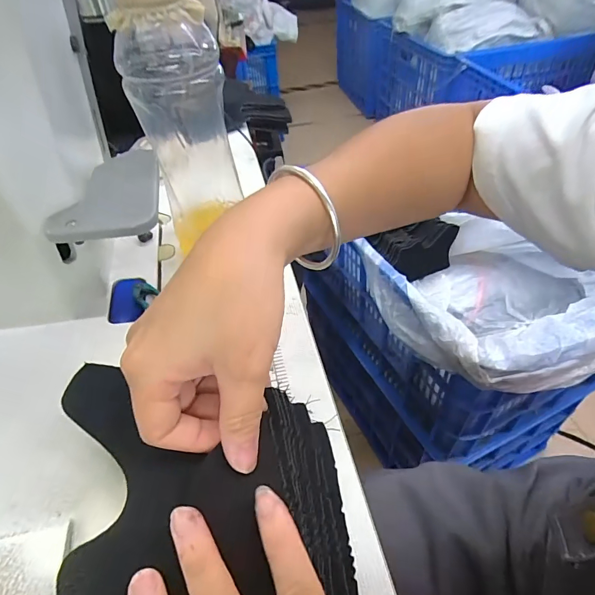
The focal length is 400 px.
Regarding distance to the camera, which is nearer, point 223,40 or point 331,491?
point 331,491

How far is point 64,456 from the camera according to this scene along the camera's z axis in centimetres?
23.7

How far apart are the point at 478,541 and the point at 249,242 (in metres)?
0.318

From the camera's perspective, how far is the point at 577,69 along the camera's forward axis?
5.226ft

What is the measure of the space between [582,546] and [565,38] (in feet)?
6.623

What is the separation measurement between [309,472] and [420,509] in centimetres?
18.4

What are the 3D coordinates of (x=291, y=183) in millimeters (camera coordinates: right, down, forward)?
(-3, -55, 192)

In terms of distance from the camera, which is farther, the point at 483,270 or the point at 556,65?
the point at 556,65

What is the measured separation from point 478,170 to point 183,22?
20.8cm

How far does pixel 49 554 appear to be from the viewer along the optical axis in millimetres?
199

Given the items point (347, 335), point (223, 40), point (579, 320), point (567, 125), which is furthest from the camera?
point (223, 40)

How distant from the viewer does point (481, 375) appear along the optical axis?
0.488 m

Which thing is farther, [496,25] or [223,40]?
[496,25]

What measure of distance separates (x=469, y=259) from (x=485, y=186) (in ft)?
2.257

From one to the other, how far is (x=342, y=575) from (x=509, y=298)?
75.6 cm

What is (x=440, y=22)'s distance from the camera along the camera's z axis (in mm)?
1689

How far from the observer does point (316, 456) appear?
23.1 centimetres

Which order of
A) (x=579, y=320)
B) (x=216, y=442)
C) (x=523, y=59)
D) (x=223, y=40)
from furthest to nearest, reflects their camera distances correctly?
(x=523, y=59) → (x=223, y=40) → (x=579, y=320) → (x=216, y=442)

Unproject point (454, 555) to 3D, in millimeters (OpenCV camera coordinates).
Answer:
(125, 205, 316)

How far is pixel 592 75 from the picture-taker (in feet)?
4.992

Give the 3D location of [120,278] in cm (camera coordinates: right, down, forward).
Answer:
(-16.2, -1.8, 36.3)

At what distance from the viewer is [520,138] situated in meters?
0.235

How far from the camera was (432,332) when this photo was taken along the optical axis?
1.753 ft
